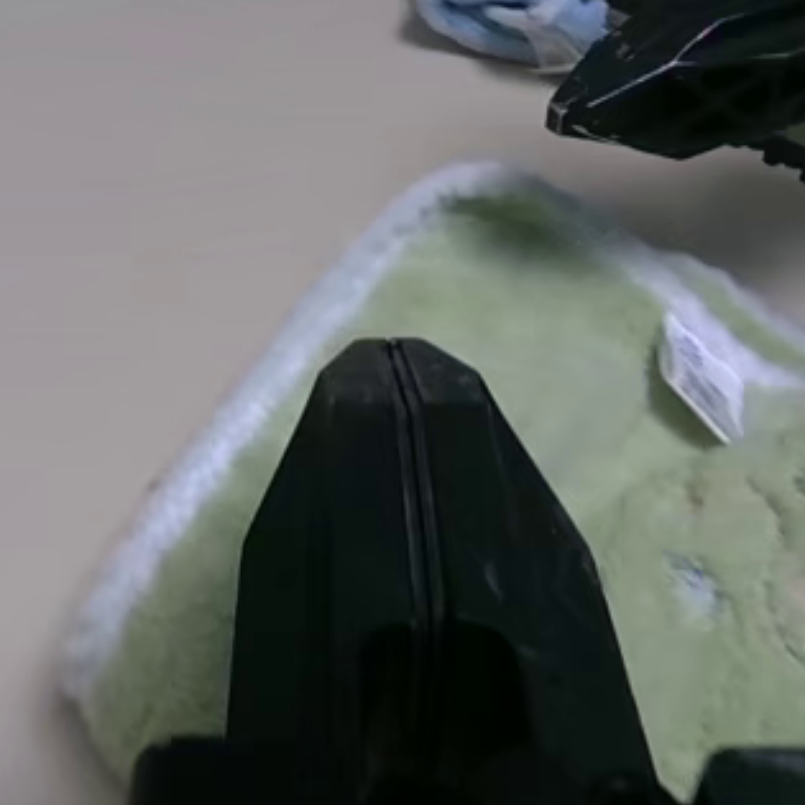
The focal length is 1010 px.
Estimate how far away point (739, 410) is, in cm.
22.6
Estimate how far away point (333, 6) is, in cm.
43.9
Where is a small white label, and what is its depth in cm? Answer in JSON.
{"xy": [698, 376], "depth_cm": 22.8}
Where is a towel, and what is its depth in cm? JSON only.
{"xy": [767, 558], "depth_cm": 19.3}
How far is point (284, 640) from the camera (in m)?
0.080
